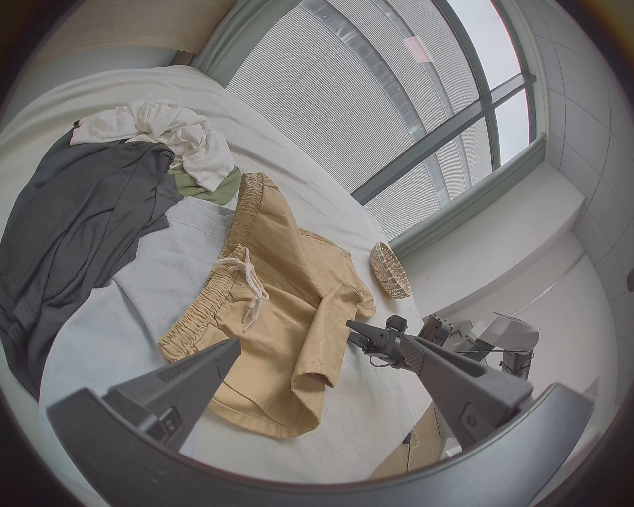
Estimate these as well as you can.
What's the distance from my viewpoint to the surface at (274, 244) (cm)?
about 26.1 centimetres
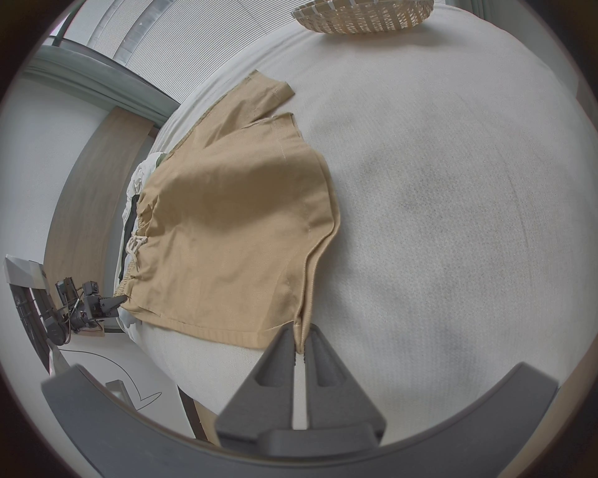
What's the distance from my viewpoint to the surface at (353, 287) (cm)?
about 9.3 centimetres
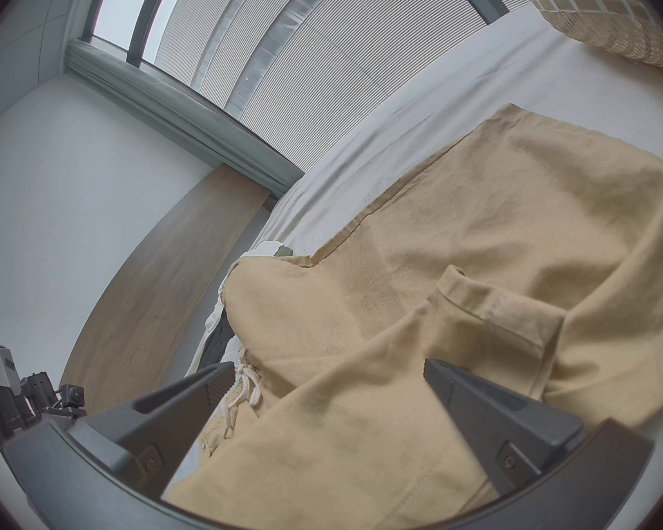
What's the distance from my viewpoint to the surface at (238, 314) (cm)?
about 19.9 centimetres
